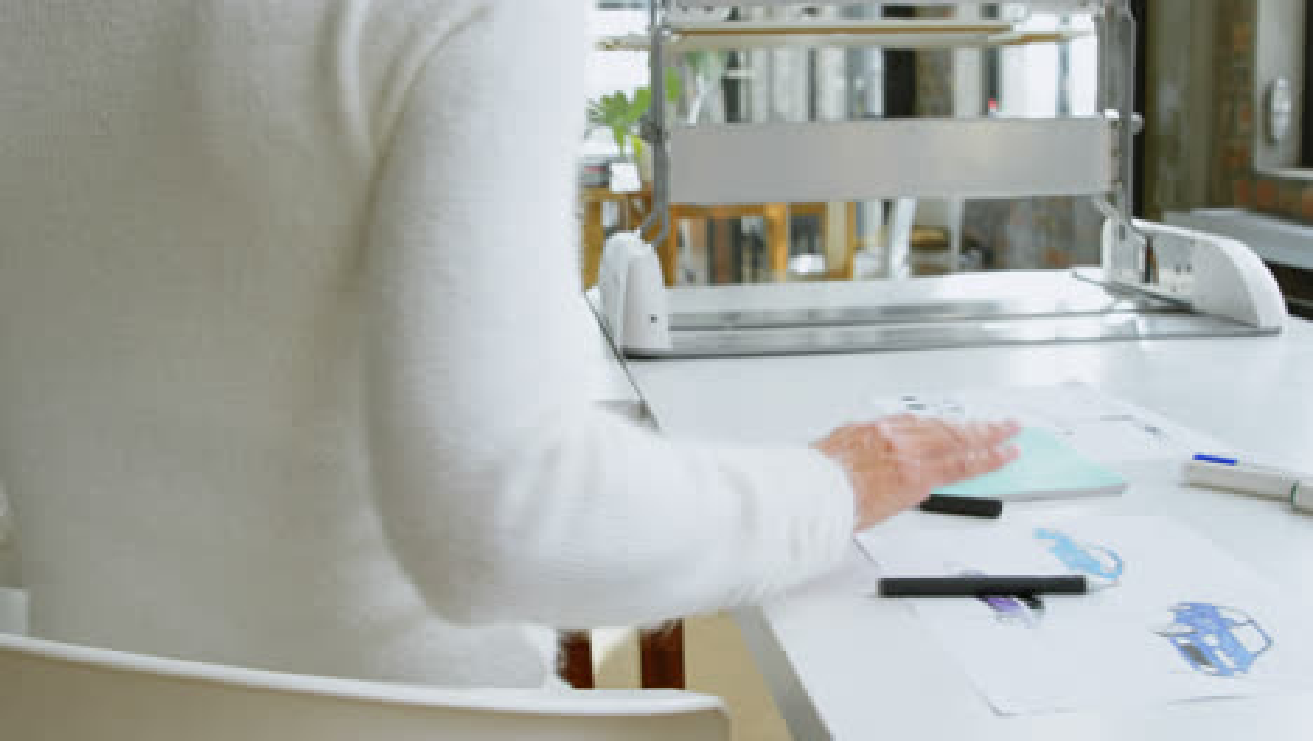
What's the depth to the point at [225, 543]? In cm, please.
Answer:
Approximately 109.9cm.
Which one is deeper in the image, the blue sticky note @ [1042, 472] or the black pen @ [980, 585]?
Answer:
The blue sticky note, by depth.
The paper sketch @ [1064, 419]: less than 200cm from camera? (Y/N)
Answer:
Y
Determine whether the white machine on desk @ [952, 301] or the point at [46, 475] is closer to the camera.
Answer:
The point at [46, 475], I think.
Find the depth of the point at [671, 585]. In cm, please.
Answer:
I'd estimate 107.8cm.
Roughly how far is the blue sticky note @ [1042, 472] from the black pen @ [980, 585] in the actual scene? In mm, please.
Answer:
It's about 209mm.
